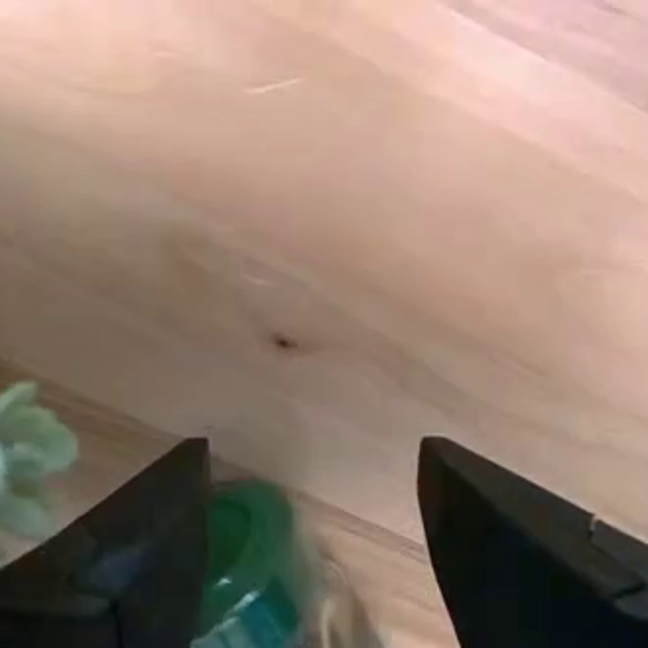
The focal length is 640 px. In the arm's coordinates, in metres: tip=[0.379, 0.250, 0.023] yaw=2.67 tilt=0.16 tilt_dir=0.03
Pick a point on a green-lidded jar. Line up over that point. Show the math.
Green-lidded jar: pixel (245, 576)
Spot straight below the gripper: (330, 394)
Gap right in the image ≈ -0.012 m
Gap up in the image ≈ -0.018 m
Image right, in the arm's axes = (cos(yaw), sin(yaw)) = (cos(2.67), sin(2.67)) = (-0.891, 0.454)
Image up, in the arm's axes = (-sin(yaw), cos(yaw)) = (-0.454, -0.891)
Move = gap right × image right + gap up × image up = -0.012 × (-0.891, 0.454) + (-0.018) × (-0.454, -0.891) = (0.019, 0.011) m
New position = tip + move = (0.379, 0.250) + (0.019, 0.011) = (0.398, 0.261) m
Length of the move = √(0.019² + 0.011²) = 0.022 m
Lined up to begin with (within 0.02 m)? 0.022 ≥ 0.02, so no
